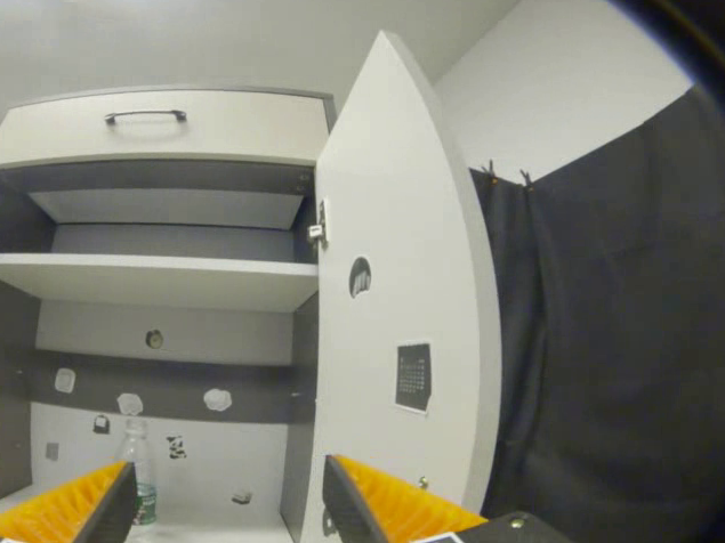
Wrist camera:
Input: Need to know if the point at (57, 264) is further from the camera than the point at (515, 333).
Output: no
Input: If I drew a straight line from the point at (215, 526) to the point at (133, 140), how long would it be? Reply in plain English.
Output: The estimated distance from the point at (133, 140) to the point at (215, 526) is 68.5 centimeters.
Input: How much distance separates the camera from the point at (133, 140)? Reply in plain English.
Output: The point at (133, 140) lies at roughly 36.6 centimeters from the camera.
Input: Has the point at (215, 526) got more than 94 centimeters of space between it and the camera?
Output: no
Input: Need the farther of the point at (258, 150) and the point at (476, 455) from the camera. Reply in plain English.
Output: Depth comparison of the point at (258, 150) and the point at (476, 455): the farther is the point at (258, 150).
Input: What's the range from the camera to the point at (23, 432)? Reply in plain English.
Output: The depth of the point at (23, 432) is 35.1 centimeters.
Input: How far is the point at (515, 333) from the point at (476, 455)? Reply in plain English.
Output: The distance separating the point at (515, 333) and the point at (476, 455) is roughly 84.3 centimeters.
